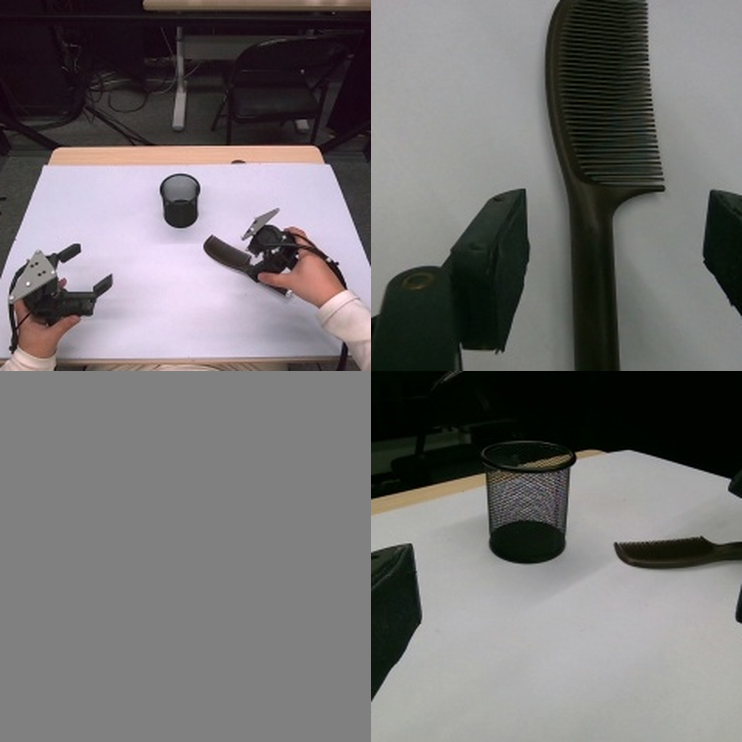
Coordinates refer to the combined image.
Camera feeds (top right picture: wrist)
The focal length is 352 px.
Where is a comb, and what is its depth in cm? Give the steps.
Location: (605, 121)
Endpoints: (566, 195), (663, 186)
Size in pixels = sqrt((663 - 566)^2 + (195 - 186)^2) = 97 px
True size: about 4.6 cm
Depth = focal length * true size / size in pixels = 352 * 4.6 / 97 = 16.7 cm
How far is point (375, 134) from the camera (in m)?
0.156
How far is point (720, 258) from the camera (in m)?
0.095
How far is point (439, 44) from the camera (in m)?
0.165
